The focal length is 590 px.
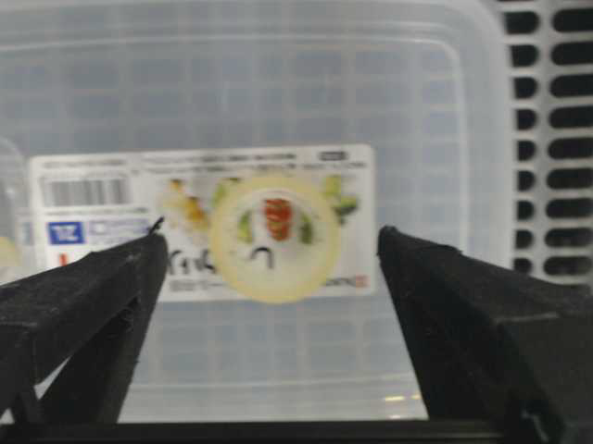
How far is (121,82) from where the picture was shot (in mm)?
193

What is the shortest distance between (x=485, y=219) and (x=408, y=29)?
70 millimetres

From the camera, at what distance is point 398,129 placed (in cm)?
19.7

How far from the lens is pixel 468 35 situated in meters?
0.192

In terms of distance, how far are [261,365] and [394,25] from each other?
0.126 metres

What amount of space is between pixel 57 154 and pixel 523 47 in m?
0.201

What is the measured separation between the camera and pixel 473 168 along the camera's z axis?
0.656 ft

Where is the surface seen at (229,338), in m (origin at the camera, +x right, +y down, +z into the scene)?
(-0.020, 0.043, 0.212)

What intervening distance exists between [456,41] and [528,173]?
0.108 meters

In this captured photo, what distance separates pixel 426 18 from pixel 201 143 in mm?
84

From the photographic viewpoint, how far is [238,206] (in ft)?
0.660

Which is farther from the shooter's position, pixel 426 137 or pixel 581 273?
pixel 581 273

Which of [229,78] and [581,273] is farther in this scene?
[581,273]

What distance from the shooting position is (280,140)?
0.648 feet

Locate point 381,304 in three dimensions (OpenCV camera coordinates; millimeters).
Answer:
(34, 31, 209)

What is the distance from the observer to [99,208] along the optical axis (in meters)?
0.201

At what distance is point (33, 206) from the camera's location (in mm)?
200

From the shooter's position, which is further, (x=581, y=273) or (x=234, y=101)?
(x=581, y=273)

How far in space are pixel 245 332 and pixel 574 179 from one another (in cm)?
17.5

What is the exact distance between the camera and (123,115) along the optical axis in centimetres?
19.5

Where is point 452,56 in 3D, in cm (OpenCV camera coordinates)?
(5.5, -5.3, 19.3)
